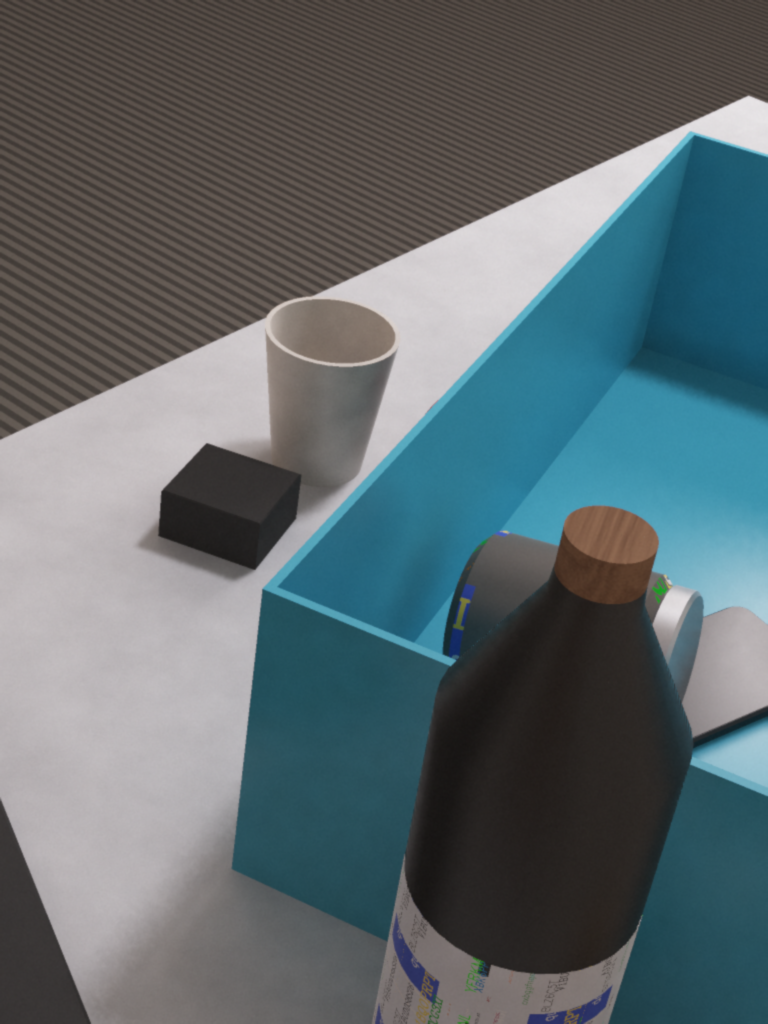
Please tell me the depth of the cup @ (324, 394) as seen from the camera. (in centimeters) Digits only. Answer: 103.1
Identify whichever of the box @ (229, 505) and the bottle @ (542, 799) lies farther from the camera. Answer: box
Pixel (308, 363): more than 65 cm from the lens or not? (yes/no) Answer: yes
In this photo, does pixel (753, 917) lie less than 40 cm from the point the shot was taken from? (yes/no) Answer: no
